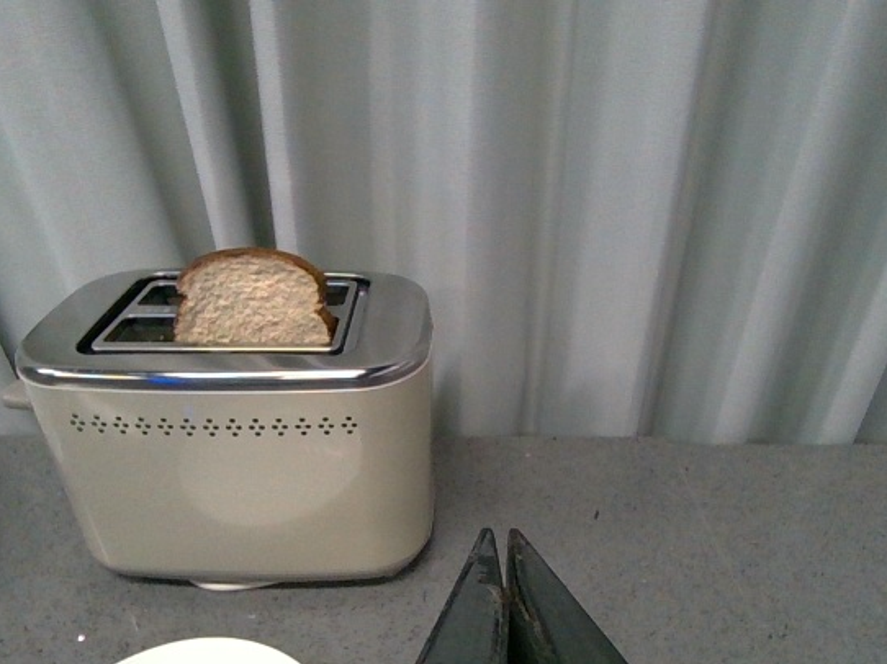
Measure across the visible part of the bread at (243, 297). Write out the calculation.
True size ≈ 8.9 cm
Edges: (182, 297), (324, 297)
Size in pixels = 324 − 182 = 142 px
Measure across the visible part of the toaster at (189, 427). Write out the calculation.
True size ≈ 23.8 cm
Edges: (42, 429), (430, 426)
Size in pixels = √((430 − 42)² + (429 − 426)²) = 388 px
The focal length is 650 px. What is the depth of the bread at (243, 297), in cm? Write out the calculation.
Distance = focal length × true size / size in pixels = 650 × 8.9 / 142 = 40.7 cm
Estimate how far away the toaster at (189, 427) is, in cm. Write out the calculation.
Distance = focal length × true size / size in pixels = 650 × 23.8 / 388 = 39.9 cm
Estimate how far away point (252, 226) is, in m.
0.550
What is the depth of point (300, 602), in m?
0.458
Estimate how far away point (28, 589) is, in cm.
46.8
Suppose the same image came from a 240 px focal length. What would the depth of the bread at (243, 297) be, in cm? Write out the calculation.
Distance = focal length × true size / size in pixels = 240 × 8.9 / 142 = 15.0 cm
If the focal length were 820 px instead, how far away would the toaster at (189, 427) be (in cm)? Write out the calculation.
Distance = focal length × true size / size in pixels = 820 × 23.8 / 388 = 50.3 cm
